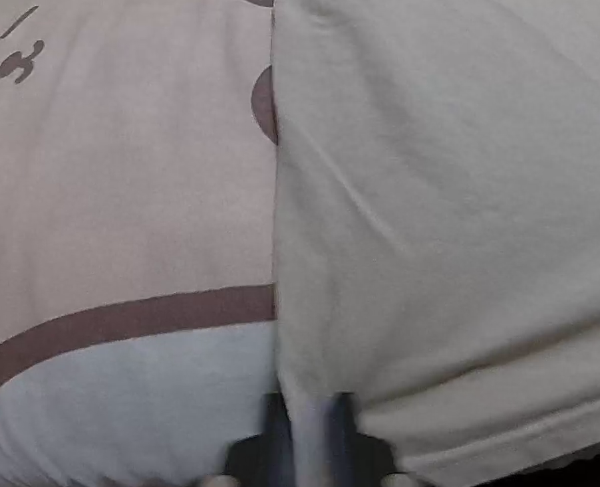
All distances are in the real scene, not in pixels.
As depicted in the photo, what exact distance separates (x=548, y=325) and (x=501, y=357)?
19 mm

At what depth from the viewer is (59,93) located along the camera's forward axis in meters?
0.159

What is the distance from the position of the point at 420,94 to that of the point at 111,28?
0.163 m

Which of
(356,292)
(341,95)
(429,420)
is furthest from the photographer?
(341,95)

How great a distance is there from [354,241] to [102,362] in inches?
3.46

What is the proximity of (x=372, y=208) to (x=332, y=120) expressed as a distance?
41 mm

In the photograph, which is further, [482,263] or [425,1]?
[425,1]

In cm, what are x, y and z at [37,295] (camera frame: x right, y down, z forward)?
(-9.0, 1.5, 11.9)

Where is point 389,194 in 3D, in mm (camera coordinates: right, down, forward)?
(29, -16, 131)

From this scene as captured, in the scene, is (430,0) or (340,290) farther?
(430,0)

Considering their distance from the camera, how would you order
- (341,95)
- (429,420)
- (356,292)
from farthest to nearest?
(341,95), (356,292), (429,420)

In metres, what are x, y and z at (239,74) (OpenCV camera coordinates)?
(-0.026, -0.074, 0.165)

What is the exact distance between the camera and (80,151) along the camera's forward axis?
0.143 metres

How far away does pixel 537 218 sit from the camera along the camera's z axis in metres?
0.117

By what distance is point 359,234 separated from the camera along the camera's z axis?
0.417 ft

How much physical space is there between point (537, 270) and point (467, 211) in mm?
29

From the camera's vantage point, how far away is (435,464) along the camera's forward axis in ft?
0.316

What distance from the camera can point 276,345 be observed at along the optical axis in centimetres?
11.7

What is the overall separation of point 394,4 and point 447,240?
0.124m

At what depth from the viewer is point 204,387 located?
0.370ft

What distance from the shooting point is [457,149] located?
0.130 m

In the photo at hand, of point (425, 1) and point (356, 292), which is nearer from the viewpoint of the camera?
point (356, 292)

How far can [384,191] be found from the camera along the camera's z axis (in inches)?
5.18
